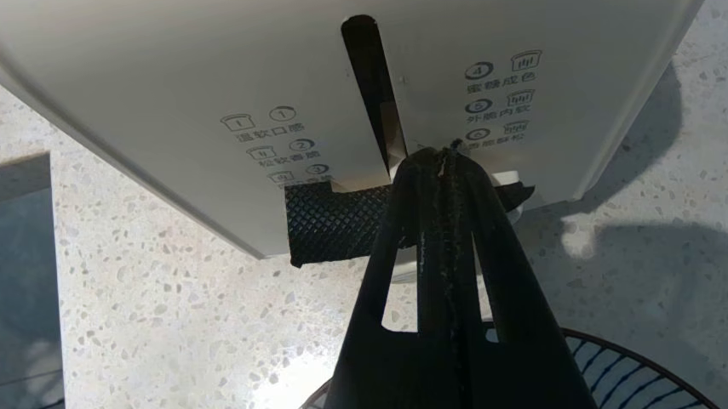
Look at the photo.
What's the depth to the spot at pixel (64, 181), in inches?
approx. 9.6 in
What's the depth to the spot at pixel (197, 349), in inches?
approx. 8.5 in
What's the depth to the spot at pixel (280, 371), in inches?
approx. 8.3 in
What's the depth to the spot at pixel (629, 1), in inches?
approx. 3.4 in
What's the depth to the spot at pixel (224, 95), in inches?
approx. 3.9 in
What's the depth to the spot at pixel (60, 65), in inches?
approx. 3.4 in
